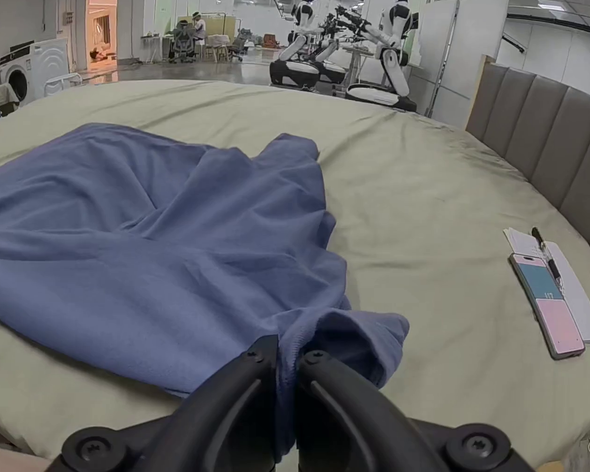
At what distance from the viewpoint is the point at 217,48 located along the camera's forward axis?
18.204 ft

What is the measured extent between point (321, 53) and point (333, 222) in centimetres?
525.3

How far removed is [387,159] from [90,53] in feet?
30.215

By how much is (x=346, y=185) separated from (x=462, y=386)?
28.6 centimetres

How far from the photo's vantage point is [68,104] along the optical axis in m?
0.606

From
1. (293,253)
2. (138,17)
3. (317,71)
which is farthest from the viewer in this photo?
(138,17)

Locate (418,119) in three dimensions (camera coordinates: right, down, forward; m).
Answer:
(0.508, -0.469, 0.944)

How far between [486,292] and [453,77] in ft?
10.846

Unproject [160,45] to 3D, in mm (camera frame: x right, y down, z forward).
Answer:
(-3499, -5002, 5207)

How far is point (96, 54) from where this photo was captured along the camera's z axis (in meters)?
5.093

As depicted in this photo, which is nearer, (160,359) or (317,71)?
(160,359)

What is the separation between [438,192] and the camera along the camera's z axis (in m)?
0.411

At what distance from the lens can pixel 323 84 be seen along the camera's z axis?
4.245m

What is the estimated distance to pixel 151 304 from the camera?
0.482ft

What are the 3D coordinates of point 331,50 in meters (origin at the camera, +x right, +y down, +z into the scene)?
(0.723, -3.484, 4.209)

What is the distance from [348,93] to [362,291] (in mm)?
2675

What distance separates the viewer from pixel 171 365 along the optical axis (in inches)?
4.92

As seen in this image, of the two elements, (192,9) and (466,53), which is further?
(192,9)

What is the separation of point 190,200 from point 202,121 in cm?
35.2

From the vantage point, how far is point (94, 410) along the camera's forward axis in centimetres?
10.9

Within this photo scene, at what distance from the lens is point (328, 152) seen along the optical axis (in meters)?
0.446

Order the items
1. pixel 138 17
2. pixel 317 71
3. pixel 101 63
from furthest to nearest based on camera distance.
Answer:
pixel 101 63 → pixel 138 17 → pixel 317 71
